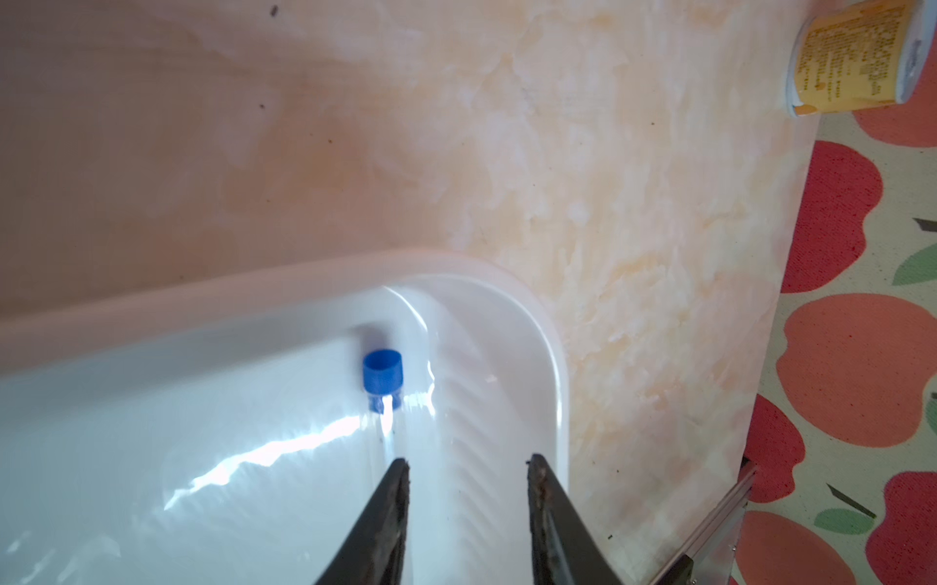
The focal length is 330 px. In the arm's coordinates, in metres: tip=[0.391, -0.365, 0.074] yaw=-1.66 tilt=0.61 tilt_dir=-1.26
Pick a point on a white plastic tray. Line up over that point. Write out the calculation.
White plastic tray: pixel (183, 437)
Spot straight below the gripper: (397, 390)
Gap right in the picture ≈ -0.069 m
Gap up in the picture ≈ 0.006 m (measured in the arm's xy plane; from this camera angle, the point appears below the landing spot)
Picture right, in the arm's axes = (cos(yaw), sin(yaw)) = (cos(-1.66), sin(-1.66)) = (-0.089, -0.996)
Picture up, in the arm's axes = (-sin(yaw), cos(yaw)) = (0.996, -0.089)
Move = gap right × picture right + gap up × picture up = -0.069 × (-0.089, -0.996) + 0.006 × (0.996, -0.089) = (0.012, 0.068) m
Target = tip + move = (0.391, -0.365) + (0.012, 0.068) = (0.403, -0.297) m
Length of the move = √(0.012² + 0.068²) = 0.069 m
Already lined up (within 0.02 m)? 0.069 ≥ 0.02, so no
